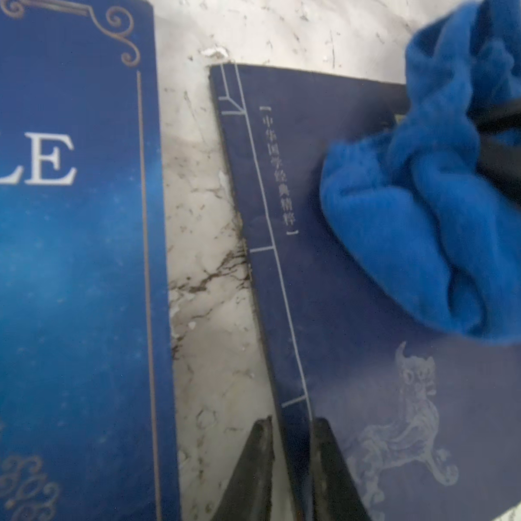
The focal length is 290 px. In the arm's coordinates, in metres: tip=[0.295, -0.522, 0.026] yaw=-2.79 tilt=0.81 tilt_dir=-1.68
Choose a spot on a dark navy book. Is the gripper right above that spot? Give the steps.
Dark navy book: pixel (382, 316)
Spot straight below the gripper: (281, 428)
Offset right in the picture ≈ 0.044 m
Offset up in the picture ≈ 0.035 m
Picture right, in the arm's axes = (cos(yaw), sin(yaw)) = (cos(-2.79), sin(-2.79)) = (-0.939, -0.344)
Picture up, in the arm's axes = (-sin(yaw), cos(yaw)) = (0.344, -0.939)
Move = offset right * picture right + offset up * picture up = 0.044 * (-0.939, -0.344) + 0.035 * (0.344, -0.939) = (-0.029, -0.048) m
Target = tip + move = (0.295, -0.522) + (-0.029, -0.048) = (0.266, -0.570) m
Length of the move = sqrt((-0.029)^2 + (-0.048)^2) = 0.056 m
Lined up (within 0.02 m)? 0.056 >= 0.02, so no
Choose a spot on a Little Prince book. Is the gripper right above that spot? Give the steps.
Little Prince book: pixel (22, 226)
Spot straight below the gripper: (281, 428)
Offset right in the picture ≈ -0.075 m
Offset up in the picture ≈ 0.054 m
Picture right, in the arm's axes = (cos(yaw), sin(yaw)) = (cos(-2.79), sin(-2.79)) = (-0.939, -0.344)
Picture up, in the arm's axes = (-sin(yaw), cos(yaw)) = (0.344, -0.939)
Move = offset right * picture right + offset up * picture up = -0.075 * (-0.939, -0.344) + 0.054 * (0.344, -0.939) = (0.089, -0.025) m
Target = tip + move = (0.295, -0.522) + (0.089, -0.025) = (0.384, -0.547) m
Length of the move = sqrt(0.089^2 + (-0.025)^2) = 0.092 m
Lined up (within 0.02 m)? 0.092 >= 0.02, so no
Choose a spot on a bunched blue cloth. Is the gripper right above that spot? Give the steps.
Bunched blue cloth: pixel (441, 226)
Spot straight below the gripper: (281, 428)
Offset right in the picture ≈ 0.045 m
Offset up in the picture ≈ 0.061 m
Picture right, in the arm's axes = (cos(yaw), sin(yaw)) = (cos(-2.79), sin(-2.79)) = (-0.939, -0.344)
Picture up, in the arm's axes = (-sin(yaw), cos(yaw)) = (0.344, -0.939)
Move = offset right * picture right + offset up * picture up = 0.045 * (-0.939, -0.344) + 0.061 * (0.344, -0.939) = (-0.021, -0.073) m
Target = tip + move = (0.295, -0.522) + (-0.021, -0.073) = (0.274, -0.595) m
Length of the move = sqrt((-0.021)^2 + (-0.073)^2) = 0.076 m
Lined up (within 0.02 m)? 0.076 >= 0.02, so no
